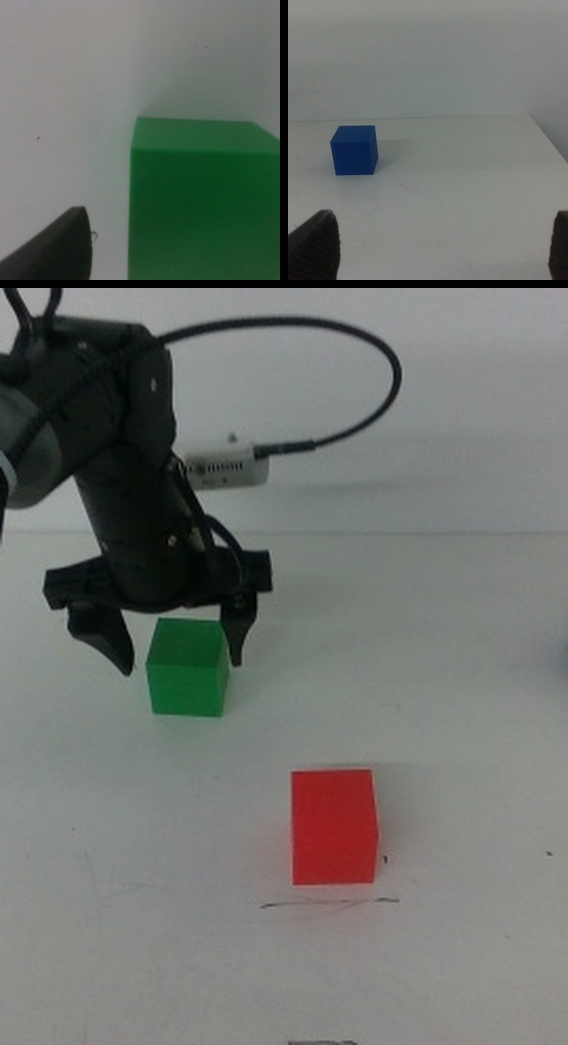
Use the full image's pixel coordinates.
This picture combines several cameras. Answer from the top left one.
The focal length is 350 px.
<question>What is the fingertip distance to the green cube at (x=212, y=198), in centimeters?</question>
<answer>About 1.9cm from the green cube at (x=212, y=198).</answer>
